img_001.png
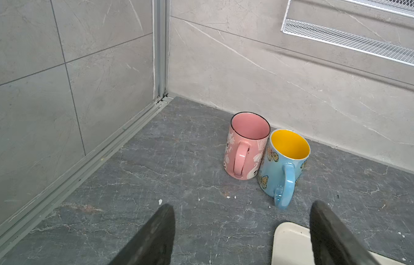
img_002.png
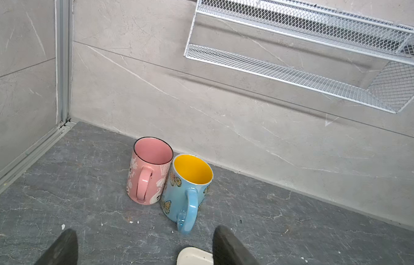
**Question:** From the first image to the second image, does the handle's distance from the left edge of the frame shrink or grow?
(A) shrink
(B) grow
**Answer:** A

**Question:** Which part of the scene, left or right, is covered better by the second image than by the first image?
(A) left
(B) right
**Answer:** B

